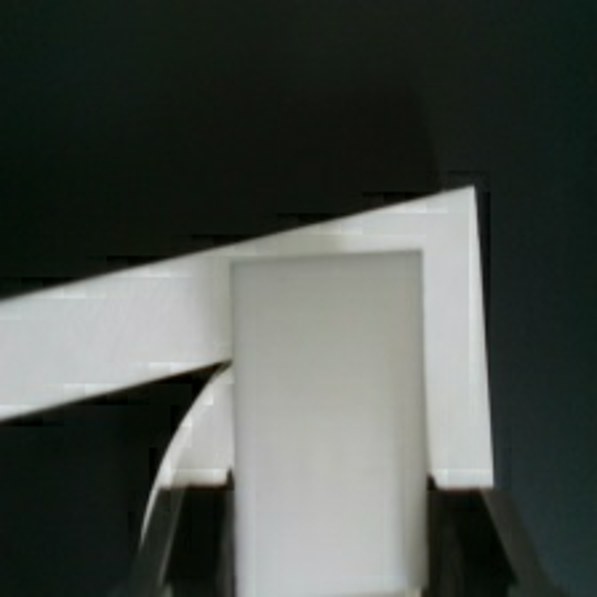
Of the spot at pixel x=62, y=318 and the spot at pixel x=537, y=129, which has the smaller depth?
The spot at pixel x=62, y=318
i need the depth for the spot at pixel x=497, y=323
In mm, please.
~172 mm
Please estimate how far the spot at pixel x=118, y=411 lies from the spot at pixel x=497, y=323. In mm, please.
~154 mm
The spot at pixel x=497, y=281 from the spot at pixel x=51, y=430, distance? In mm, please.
~182 mm
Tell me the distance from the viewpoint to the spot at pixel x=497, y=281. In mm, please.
~172 mm
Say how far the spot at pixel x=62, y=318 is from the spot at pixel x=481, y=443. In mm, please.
~143 mm
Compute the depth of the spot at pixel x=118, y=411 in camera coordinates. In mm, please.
~169 mm
